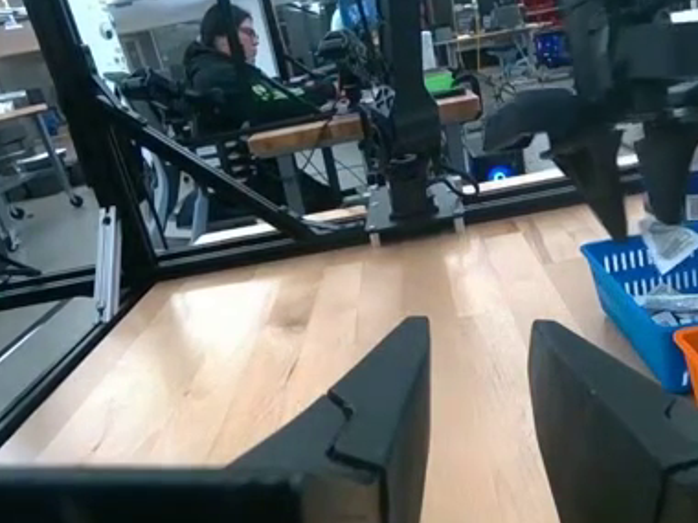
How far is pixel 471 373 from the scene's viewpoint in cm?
45.1

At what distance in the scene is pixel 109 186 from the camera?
2.306 ft

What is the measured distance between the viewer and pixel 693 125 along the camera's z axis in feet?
1.209

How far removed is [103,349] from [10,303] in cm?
24.1

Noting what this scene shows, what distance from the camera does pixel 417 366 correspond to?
82mm

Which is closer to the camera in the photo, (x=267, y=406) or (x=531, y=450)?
(x=531, y=450)

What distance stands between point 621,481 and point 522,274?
1.815 ft

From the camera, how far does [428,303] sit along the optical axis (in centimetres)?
58.0

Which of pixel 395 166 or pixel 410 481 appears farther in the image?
pixel 395 166

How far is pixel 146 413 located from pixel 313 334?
0.510 ft

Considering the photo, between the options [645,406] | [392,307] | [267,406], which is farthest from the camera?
[392,307]

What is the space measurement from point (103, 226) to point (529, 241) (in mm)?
478

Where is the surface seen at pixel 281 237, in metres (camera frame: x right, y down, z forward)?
(-0.084, -0.031, 0.793)

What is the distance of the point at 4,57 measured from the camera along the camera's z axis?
431.1 centimetres

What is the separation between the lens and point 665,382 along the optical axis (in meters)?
0.359

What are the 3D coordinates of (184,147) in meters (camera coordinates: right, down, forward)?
(-0.193, -0.136, 0.742)

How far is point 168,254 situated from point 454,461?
524 mm

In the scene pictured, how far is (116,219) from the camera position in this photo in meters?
0.709

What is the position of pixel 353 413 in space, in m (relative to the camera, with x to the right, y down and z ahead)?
(0.001, 0.018, 0.069)

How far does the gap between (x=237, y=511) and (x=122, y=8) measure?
4.369 metres

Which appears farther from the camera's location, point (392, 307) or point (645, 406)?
point (392, 307)

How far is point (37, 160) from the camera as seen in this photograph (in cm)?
380.5

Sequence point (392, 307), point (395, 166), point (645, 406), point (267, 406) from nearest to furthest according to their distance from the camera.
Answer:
1. point (645, 406)
2. point (267, 406)
3. point (392, 307)
4. point (395, 166)
